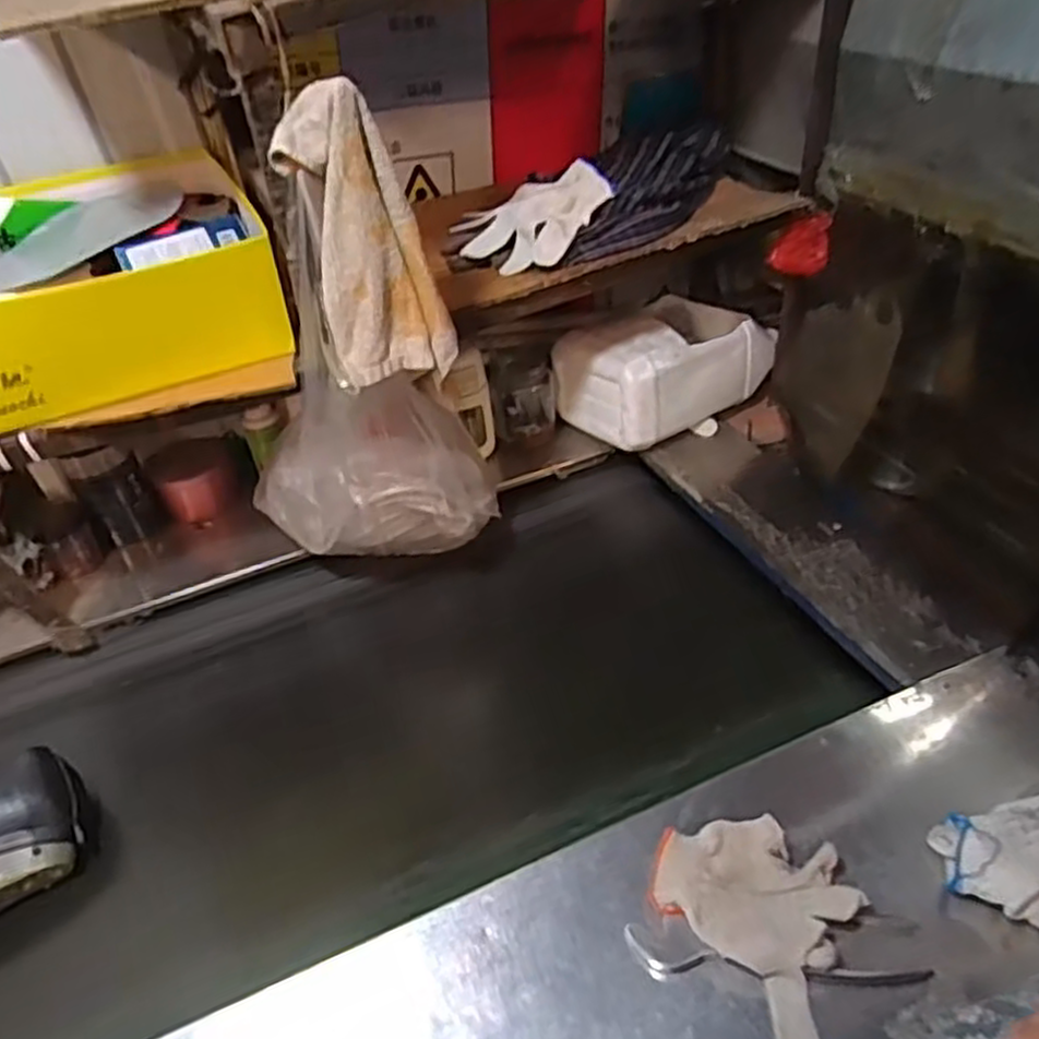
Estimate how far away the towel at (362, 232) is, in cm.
66.3
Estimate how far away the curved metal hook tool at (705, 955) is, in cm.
55.1
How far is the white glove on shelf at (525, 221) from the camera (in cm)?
87.7
